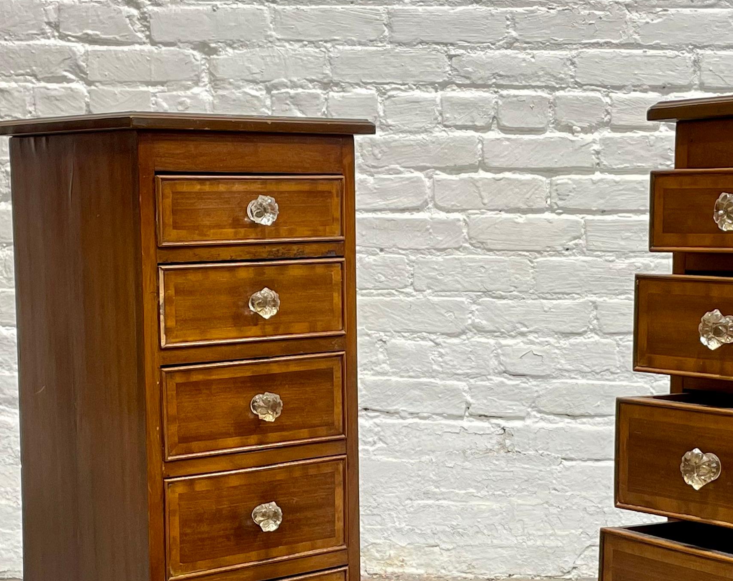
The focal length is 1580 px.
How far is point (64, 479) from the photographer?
268 cm

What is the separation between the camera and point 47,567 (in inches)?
108

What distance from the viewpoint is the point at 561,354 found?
3536 mm

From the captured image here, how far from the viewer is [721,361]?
1834mm

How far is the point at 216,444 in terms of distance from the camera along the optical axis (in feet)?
8.31

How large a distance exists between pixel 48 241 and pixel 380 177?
1.04 m

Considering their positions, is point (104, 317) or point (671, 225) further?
point (104, 317)

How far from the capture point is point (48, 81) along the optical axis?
363 centimetres

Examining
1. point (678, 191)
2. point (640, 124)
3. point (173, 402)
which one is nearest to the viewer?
point (678, 191)

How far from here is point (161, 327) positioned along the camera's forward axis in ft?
8.09

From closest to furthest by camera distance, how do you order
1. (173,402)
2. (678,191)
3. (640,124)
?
(678,191), (173,402), (640,124)

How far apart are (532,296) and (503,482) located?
0.43 meters

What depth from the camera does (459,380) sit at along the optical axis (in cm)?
356

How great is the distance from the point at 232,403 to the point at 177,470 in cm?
14

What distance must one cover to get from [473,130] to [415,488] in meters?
0.82

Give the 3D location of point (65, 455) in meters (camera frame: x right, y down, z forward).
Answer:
(-0.49, 0.27, 2.68)

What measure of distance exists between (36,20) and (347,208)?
1266 millimetres

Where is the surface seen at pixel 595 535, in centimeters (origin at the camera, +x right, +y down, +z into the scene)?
(52, 56, 355)

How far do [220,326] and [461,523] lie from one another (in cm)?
123

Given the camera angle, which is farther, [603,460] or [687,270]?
[603,460]

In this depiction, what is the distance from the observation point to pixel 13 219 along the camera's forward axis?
9.74 ft

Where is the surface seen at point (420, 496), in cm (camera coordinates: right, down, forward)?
(12, 47, 358)

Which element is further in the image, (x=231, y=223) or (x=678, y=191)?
(x=231, y=223)
